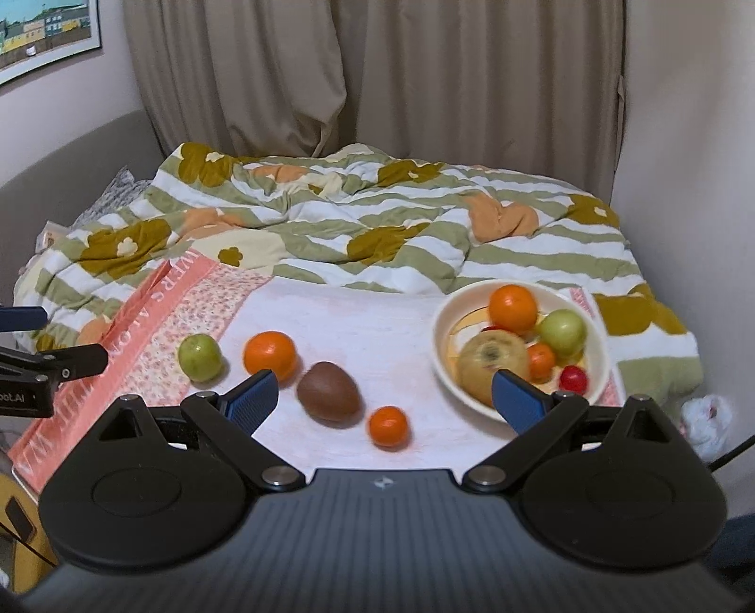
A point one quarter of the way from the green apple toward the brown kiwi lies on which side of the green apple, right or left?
Right.

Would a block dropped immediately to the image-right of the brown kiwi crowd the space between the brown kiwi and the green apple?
No.

